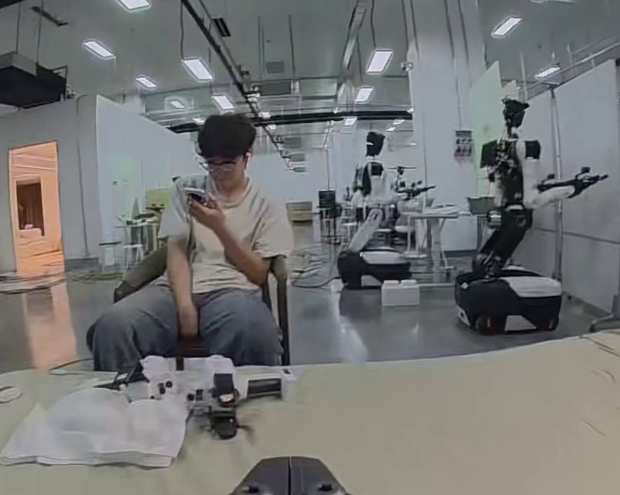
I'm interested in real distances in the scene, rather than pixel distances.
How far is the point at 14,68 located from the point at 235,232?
601.4 cm

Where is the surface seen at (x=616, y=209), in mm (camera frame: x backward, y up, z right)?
(-2488, 279, 2061)

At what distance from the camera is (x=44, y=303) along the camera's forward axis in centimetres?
437.7

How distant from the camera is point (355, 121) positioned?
7.313m

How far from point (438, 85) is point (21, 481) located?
6.449 m

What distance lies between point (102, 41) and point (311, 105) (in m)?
4.052

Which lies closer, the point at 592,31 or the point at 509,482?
the point at 509,482

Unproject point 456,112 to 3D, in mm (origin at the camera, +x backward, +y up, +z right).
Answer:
(-5868, 1933, 2100)

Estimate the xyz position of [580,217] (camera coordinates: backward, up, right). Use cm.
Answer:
(-302.2, 25.8, 211.7)

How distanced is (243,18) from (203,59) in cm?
107.4

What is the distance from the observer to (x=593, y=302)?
111.91 inches

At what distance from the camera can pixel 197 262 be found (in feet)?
5.086

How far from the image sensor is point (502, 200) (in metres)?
2.830

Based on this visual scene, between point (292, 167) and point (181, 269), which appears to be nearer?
point (181, 269)

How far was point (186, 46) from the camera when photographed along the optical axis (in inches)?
281.10

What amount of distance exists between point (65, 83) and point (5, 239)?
2.906m

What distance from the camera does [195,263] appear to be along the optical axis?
1545 millimetres

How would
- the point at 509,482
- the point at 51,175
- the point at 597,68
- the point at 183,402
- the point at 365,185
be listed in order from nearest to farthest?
the point at 509,482, the point at 183,402, the point at 597,68, the point at 365,185, the point at 51,175

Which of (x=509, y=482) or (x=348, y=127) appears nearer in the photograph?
(x=509, y=482)

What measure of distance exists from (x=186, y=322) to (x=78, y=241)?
6.258 meters

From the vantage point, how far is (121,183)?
22.880ft

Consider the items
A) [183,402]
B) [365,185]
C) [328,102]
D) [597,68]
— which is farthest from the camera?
[328,102]

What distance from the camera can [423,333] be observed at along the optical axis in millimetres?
2802
